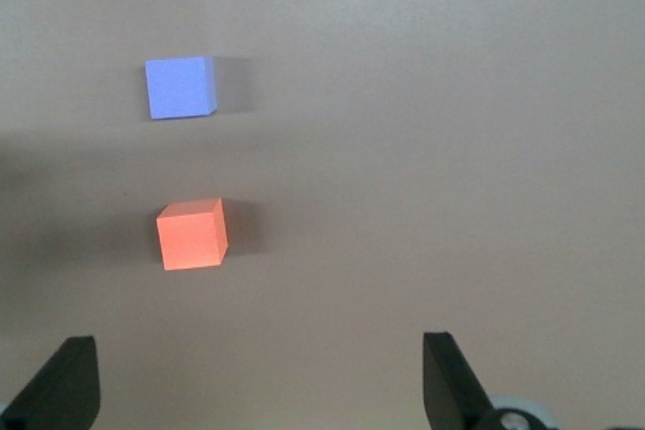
If the gripper's lateral error is its position minus the blue block at (181,83)'s, with rightward positive in the camera view, is that error negative or positive? Format: JSON Answer: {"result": "positive"}
If a horizontal line sweeps up the photo from its bottom edge, which would it touch first, the blue block at (181,83) or the orange block at (190,226)? Format: JSON Answer: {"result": "the orange block"}
Sliding the camera sideways to get the orange block at (190,226) out of the shot quickest, which way should it move, left or right? Format: JSON Answer: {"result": "right"}
To keep the blue block at (181,83) in the shot while discarding one half, left or right, which half goes? Format: JSON Answer: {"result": "right"}
